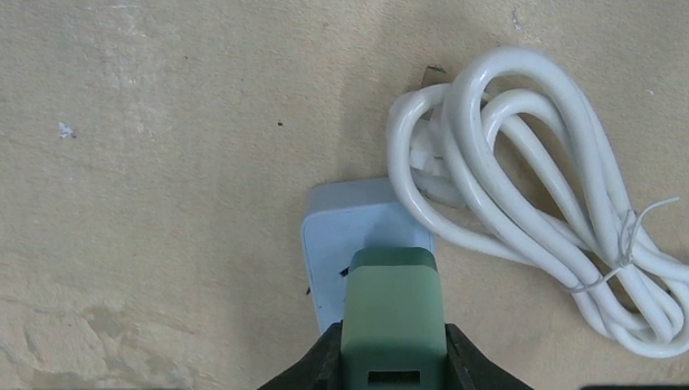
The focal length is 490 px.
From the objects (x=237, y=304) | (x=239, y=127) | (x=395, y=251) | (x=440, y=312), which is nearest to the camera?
(x=440, y=312)

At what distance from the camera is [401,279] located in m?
0.13

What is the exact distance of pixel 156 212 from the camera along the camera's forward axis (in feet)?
0.61

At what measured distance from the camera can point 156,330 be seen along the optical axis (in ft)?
0.68

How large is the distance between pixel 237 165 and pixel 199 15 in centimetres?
5.0

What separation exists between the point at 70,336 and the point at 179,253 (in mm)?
63

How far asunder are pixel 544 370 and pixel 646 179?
4.12 inches

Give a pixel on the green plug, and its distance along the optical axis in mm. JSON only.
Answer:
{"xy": [393, 320], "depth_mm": 115}

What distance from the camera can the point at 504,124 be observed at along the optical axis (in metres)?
0.14

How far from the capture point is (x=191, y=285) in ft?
0.65

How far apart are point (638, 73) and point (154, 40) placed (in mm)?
162

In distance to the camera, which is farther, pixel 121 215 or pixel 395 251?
pixel 121 215

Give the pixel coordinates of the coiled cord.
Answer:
(545, 230)

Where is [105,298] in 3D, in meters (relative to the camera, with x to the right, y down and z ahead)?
(-0.094, 0.041, 0.201)

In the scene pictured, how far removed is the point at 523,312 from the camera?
0.684 feet

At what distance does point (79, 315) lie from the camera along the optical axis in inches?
8.05

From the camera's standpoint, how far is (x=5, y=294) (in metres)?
0.20

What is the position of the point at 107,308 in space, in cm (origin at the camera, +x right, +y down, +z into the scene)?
(-9.4, 4.6, 20.3)

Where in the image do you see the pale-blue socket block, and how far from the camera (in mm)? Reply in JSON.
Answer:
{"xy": [336, 219], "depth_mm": 156}

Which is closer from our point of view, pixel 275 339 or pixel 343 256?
pixel 343 256
